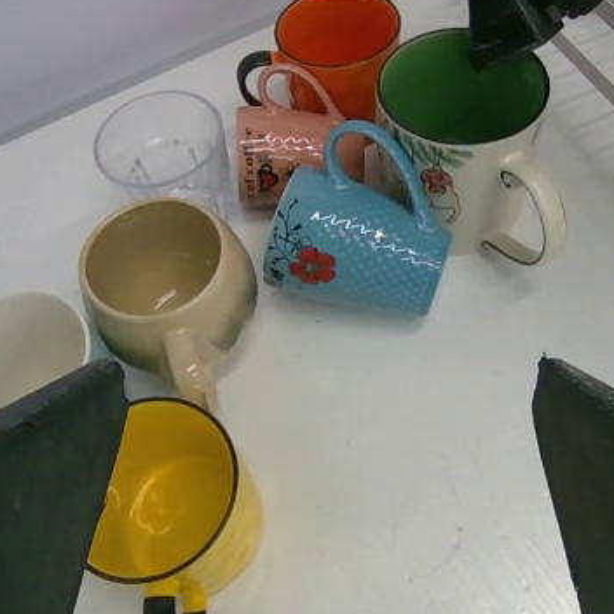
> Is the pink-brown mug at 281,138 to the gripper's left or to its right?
Left!
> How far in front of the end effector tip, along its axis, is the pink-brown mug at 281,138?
28.8 centimeters more.
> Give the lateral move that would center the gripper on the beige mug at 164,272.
10.7 centimeters to the left to line up with the beige mug at 164,272.
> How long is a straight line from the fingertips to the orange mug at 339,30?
Distance is 43.0 centimeters.
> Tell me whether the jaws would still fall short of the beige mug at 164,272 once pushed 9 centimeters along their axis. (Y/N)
Y
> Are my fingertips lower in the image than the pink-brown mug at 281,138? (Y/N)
Y.
